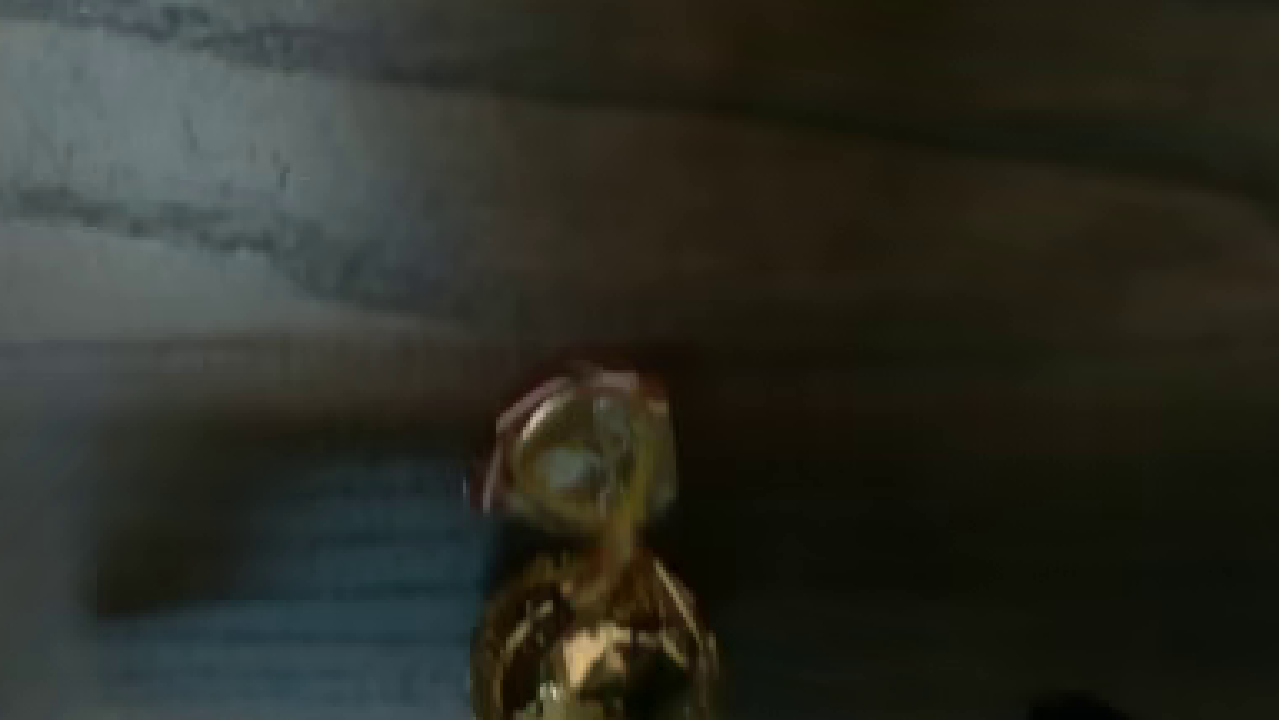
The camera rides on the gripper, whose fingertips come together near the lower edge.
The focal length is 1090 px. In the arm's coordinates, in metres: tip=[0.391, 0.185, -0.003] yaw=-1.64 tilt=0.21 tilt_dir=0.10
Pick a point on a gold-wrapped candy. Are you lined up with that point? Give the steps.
Gold-wrapped candy: at (591, 648)
Where the gripper would land: (520, 692)
Offset right in the image: about 0.006 m
Offset up in the image: about 0.005 m
Image right, in the arm's axes = (cos(yaw), sin(yaw)) = (cos(-1.64), sin(-1.64)) = (-0.069, -0.998)
Image up, in the arm's axes = (-sin(yaw), cos(yaw)) = (0.998, -0.069)
Move = offset right * image right + offset up * image up = 0.006 * (-0.069, -0.998) + 0.005 * (0.998, -0.069) = (0.005, -0.006) m
Target = tip + move = (0.391, 0.185) + (0.005, -0.006) = (0.396, 0.179) m
Length of the move = sqrt(0.005^2 + (-0.006)^2) = 0.008 m
Lined up (within 0.02 m)? 0.008 < 0.02, so yes
